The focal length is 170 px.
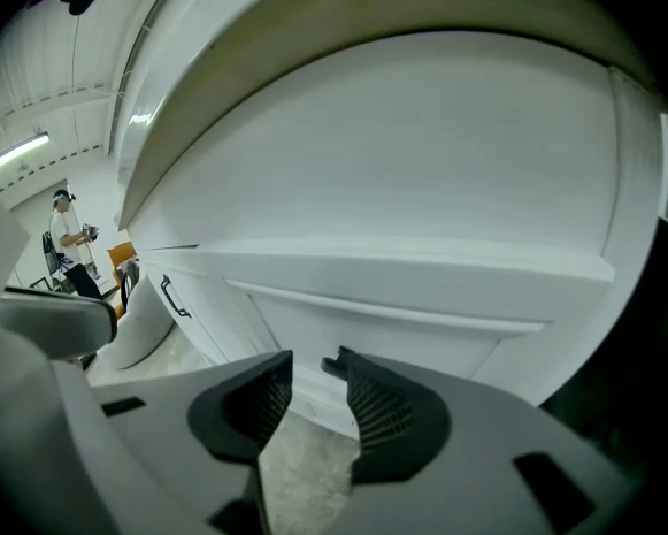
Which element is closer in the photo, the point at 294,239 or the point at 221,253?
the point at 294,239

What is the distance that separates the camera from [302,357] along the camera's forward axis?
16.5cm

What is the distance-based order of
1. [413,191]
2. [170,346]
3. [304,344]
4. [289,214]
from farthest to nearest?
[170,346] > [304,344] > [289,214] > [413,191]

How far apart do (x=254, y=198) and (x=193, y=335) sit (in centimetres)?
64.4

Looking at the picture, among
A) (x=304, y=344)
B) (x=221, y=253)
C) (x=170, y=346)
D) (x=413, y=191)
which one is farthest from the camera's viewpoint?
(x=170, y=346)

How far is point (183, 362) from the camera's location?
710 millimetres

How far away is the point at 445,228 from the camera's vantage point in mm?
60

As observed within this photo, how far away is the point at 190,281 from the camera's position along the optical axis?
210mm

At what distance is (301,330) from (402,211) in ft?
0.387

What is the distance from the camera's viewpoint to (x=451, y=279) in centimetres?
6.5

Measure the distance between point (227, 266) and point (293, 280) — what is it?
2.77 inches

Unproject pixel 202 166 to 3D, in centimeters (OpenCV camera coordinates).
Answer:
(-9.2, -7.4, 9.5)

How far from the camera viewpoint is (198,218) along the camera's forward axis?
12.7 centimetres

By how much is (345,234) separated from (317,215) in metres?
0.016

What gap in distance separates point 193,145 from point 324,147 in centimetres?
10.9

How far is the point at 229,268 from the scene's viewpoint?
0.132m

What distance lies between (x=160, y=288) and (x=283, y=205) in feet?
2.087

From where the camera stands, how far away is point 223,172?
90 mm

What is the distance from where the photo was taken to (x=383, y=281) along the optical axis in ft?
0.261

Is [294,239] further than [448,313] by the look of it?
Yes

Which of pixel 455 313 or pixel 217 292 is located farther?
pixel 217 292

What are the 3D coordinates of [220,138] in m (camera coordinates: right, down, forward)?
(-0.067, -0.079, 0.079)

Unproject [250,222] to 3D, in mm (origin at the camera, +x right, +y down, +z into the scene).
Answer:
(-53, -29, 102)
